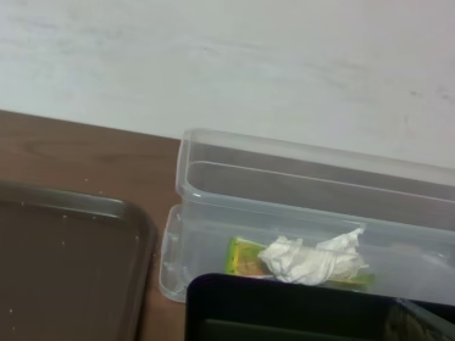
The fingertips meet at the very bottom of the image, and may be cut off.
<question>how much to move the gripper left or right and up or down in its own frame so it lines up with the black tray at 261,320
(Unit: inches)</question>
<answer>To center the black tray at 261,320 on the tool axis, the gripper moves 2.5 in right and 6.1 in down.</answer>
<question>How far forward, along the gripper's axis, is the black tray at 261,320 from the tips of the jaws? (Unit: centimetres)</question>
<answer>Close to 17.5 cm.</answer>
